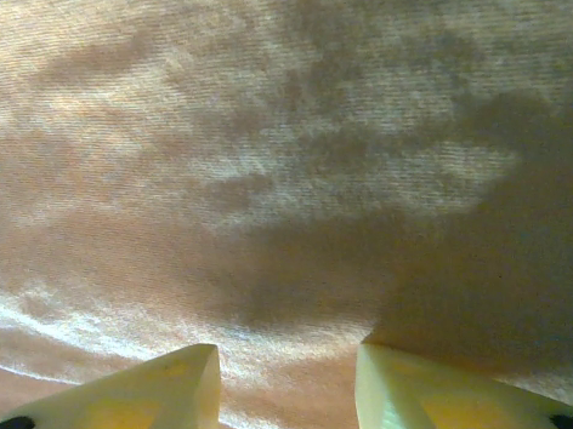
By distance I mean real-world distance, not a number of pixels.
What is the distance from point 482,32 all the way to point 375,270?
4.3cm

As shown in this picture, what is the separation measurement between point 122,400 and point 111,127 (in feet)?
0.167

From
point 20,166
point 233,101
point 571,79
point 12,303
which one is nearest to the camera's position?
point 571,79

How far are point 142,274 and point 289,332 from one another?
3.7 centimetres

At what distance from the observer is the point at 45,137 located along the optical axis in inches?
3.99

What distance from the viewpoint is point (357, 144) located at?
0.078m

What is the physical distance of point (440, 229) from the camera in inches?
3.06

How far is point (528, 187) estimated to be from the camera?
0.227 ft

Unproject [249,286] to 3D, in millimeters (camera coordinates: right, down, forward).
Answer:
(-8, 15, 100)

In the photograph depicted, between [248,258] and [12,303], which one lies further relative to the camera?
[12,303]

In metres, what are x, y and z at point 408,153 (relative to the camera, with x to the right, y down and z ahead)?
(0.019, -0.010, 0.075)

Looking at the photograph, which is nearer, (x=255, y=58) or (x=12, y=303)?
(x=255, y=58)

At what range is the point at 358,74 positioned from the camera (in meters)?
0.072

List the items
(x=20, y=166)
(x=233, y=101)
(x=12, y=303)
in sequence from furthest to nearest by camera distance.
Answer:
(x=12, y=303)
(x=20, y=166)
(x=233, y=101)

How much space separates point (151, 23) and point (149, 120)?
18 mm

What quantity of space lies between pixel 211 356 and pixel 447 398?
0.131ft

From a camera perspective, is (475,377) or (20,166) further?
(20,166)

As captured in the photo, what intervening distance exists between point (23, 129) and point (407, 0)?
0.278 ft

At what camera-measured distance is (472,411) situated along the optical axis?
0.233ft

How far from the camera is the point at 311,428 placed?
0.371 ft

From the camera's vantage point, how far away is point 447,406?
72 millimetres

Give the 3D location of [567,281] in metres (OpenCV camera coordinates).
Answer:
(0.043, 0.010, 0.073)

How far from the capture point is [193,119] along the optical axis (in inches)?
3.42
